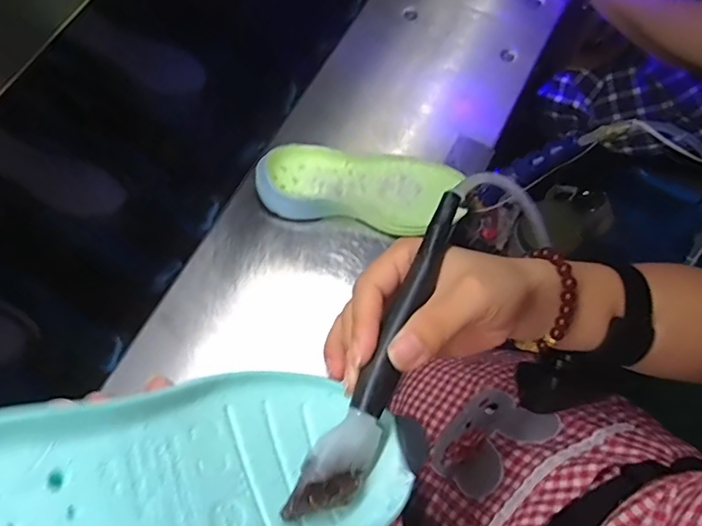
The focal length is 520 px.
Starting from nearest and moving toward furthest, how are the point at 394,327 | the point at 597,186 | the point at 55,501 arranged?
the point at 55,501 < the point at 394,327 < the point at 597,186

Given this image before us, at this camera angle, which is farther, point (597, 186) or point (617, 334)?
point (597, 186)

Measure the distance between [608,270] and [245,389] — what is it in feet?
0.755

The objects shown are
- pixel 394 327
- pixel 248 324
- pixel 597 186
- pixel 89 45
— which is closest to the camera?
pixel 394 327

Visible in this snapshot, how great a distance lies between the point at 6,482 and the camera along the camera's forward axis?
0.171m

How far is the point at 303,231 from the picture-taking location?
22.72 inches

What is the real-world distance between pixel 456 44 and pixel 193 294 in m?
0.469

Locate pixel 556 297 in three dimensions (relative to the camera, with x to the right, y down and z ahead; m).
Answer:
(0.118, 0.020, 0.301)

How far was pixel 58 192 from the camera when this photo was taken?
613 mm

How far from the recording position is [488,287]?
0.253 meters

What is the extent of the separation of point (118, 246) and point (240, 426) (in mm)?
458

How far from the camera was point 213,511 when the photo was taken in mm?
204

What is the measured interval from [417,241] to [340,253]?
309 millimetres

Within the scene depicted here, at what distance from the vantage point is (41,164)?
0.610 metres

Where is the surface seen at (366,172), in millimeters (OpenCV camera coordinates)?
(18, -101, 588)

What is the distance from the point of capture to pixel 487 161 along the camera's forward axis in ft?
2.033

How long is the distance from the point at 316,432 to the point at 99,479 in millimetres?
94

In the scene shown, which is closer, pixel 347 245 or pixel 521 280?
pixel 521 280

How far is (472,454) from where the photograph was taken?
0.429 m

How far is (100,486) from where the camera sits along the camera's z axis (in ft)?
0.607

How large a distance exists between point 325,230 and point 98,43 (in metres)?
0.387

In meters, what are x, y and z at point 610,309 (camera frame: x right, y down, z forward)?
(0.158, 0.028, 0.318)

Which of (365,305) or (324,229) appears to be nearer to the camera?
(365,305)
